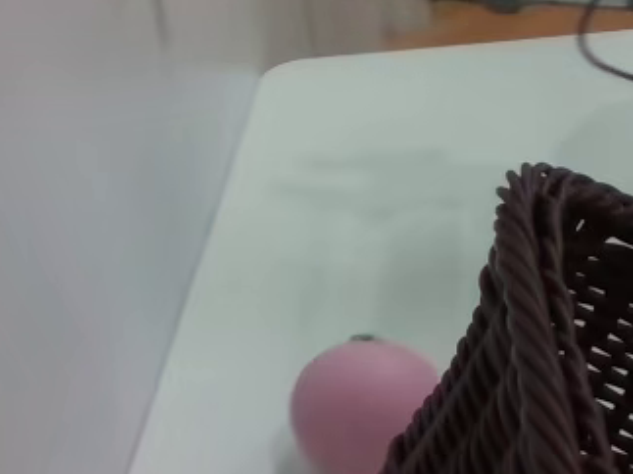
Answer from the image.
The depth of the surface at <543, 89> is 0.753m.
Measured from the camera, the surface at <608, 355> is 0.409m away.
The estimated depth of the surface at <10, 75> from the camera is 0.427m.
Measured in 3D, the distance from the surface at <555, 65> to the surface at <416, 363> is 0.357m.
